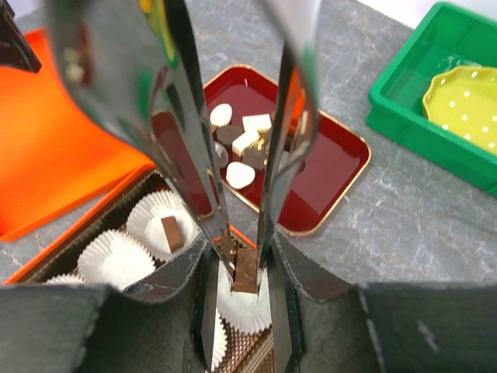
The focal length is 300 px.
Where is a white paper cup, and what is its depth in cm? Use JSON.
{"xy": [250, 309], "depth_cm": 28.8}
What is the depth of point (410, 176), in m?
0.392
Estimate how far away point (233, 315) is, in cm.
28.7
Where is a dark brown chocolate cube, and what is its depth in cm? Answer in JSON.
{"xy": [245, 268], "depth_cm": 12.9}
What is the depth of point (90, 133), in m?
0.409
